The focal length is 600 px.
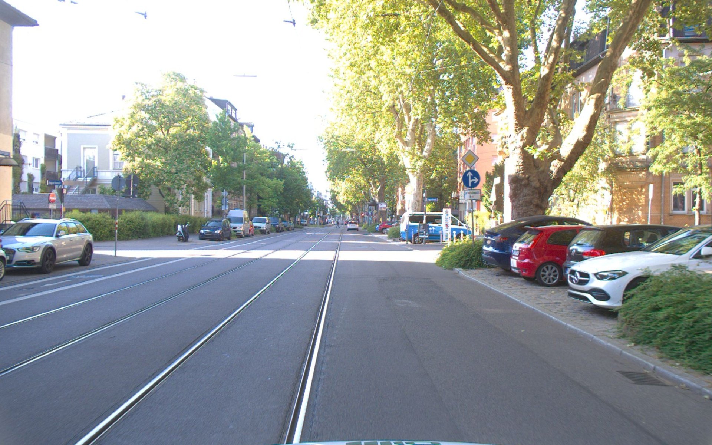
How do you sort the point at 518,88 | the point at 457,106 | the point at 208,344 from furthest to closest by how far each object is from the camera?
1. the point at 457,106
2. the point at 518,88
3. the point at 208,344

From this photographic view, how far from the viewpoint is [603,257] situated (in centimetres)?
1027

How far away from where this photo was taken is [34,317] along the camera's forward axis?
9448 mm

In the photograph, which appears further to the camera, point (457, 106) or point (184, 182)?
point (457, 106)

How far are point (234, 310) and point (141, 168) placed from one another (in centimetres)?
4156

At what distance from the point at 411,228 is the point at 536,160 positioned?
20.1m

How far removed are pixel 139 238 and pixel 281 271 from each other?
89.0 feet

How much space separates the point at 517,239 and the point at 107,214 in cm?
3238

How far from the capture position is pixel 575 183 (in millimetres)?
37795

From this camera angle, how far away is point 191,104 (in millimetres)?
52770

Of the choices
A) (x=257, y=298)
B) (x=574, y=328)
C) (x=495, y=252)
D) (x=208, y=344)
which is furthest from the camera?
(x=495, y=252)

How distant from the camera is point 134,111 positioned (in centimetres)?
5064

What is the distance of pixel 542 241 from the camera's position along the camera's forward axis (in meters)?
14.4

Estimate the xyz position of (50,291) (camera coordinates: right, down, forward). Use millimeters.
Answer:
(-6871, 1530, 13225)

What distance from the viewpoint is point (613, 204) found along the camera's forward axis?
128ft

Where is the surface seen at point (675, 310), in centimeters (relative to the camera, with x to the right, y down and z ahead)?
(373, 104, 712)

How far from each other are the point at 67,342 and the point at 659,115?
83.1 ft

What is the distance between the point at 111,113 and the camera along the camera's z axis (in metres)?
60.4

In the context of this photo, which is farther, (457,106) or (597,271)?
(457,106)

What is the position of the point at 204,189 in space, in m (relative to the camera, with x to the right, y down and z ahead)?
(-15.09, -2.72, 57.37)

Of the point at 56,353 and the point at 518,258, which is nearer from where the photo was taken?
the point at 56,353

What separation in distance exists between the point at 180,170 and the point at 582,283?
44.9m

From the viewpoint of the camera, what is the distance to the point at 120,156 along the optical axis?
2271 inches
